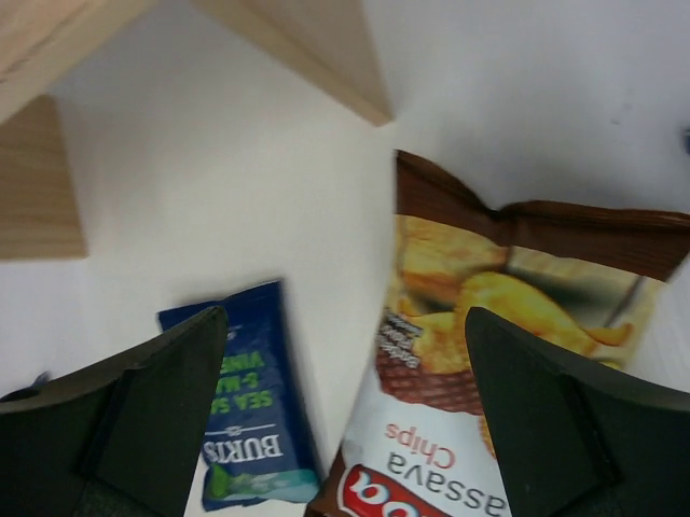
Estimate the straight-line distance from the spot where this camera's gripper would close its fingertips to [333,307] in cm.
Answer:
20.5

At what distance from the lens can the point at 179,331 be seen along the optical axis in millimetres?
120

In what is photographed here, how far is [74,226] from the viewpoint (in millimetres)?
479

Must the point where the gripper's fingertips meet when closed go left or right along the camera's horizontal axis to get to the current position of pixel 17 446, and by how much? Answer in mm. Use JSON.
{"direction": "left", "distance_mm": 44}

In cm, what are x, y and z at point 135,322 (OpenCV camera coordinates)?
(-23.2, 6.5, 45.5)

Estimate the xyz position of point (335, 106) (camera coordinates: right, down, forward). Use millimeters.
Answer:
(-11, -129, 346)

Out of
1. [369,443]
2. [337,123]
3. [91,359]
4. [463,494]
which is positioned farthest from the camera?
[91,359]

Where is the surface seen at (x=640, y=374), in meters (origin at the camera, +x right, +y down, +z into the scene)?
(0.184, 0.070, 0.263)

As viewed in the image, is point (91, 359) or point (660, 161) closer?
point (660, 161)

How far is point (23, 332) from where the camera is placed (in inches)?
21.50

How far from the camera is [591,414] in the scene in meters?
0.07

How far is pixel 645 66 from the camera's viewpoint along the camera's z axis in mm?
257

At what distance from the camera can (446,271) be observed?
0.23 meters

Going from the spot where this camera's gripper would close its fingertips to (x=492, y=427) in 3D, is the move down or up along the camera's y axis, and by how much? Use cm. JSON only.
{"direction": "down", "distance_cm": 2.9}

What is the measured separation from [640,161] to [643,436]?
0.847 ft

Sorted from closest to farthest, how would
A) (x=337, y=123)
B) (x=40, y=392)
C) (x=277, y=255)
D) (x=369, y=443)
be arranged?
1. (x=40, y=392)
2. (x=369, y=443)
3. (x=337, y=123)
4. (x=277, y=255)

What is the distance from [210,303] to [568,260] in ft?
0.99

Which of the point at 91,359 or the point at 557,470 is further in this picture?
the point at 91,359

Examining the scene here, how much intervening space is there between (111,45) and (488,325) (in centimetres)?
51.6

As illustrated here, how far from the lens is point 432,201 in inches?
9.84

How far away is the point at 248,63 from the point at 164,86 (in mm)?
106

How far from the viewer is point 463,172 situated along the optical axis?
30.6 centimetres

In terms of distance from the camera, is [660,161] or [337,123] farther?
[337,123]

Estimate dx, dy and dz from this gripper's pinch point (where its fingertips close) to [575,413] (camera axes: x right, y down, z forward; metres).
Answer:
(0.045, 0.009, -0.070)

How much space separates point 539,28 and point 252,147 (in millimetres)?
244

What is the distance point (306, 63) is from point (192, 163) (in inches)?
9.45

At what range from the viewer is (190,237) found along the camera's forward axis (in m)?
0.42
